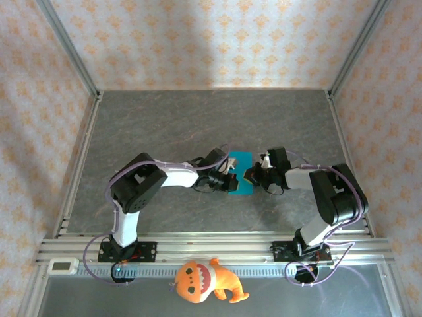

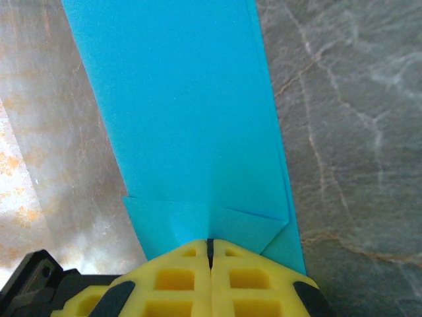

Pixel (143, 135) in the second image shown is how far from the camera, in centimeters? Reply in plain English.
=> Estimated at 11.1 centimetres.
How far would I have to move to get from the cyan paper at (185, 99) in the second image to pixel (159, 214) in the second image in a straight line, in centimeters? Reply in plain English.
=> They're about 6.1 centimetres apart.
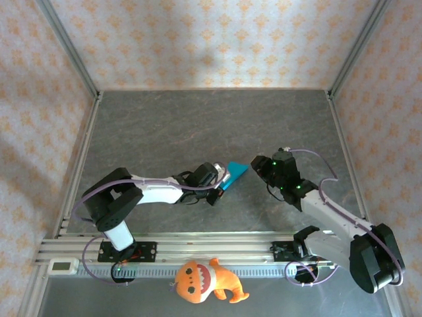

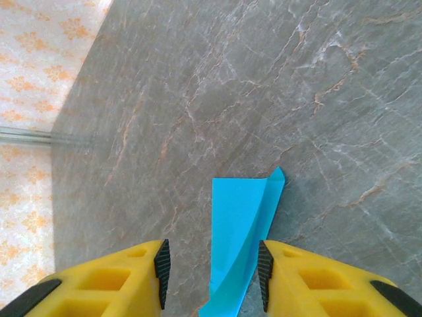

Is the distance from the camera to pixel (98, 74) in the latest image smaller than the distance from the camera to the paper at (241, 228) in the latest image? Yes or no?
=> no
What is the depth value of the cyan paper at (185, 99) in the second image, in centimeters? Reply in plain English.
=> Its depth is about 8.1 centimetres.
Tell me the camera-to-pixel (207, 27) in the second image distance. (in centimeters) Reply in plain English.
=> The camera is 6.6 centimetres from pixel (207, 27) in the second image.
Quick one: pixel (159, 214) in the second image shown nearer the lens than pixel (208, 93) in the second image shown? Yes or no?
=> no
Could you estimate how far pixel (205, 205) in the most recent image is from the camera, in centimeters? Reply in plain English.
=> 25.4 centimetres, roughly.
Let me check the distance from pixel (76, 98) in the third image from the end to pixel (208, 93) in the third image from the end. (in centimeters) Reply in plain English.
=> I'd say 13.1 centimetres.
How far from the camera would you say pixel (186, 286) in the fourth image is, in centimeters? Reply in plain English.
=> Approximately 26.7 centimetres.
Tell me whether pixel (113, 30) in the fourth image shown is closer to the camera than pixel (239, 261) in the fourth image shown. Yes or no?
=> no
